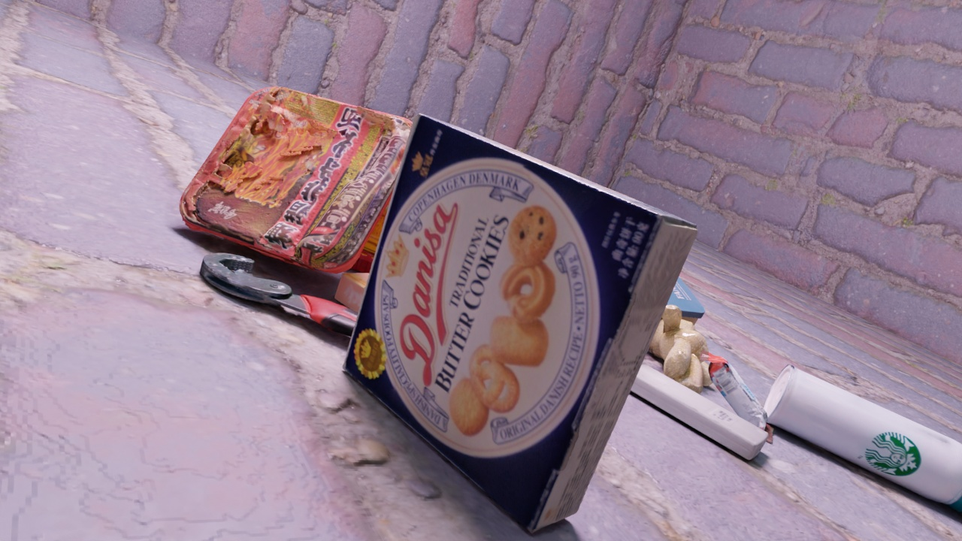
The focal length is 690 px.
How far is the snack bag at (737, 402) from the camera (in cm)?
69.6
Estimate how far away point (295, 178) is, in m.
0.589
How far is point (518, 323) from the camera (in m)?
0.384
